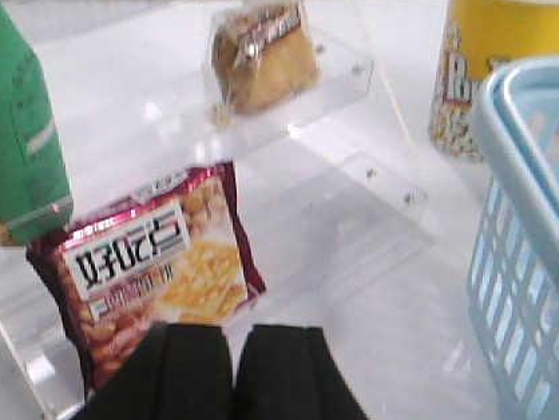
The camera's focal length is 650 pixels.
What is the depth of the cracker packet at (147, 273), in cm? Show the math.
Physical size ≈ 13.5 cm
Endpoints: (61, 317), (242, 226)
Size in pixels = √((242 − 61)² + (317 − 226)²) = 203 px
Depth = focal length × physical size ÷ size in pixels = 650 × 13.5 ÷ 203 = 43.2 cm
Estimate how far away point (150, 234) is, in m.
0.406
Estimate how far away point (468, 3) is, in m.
0.533
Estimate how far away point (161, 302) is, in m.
0.427
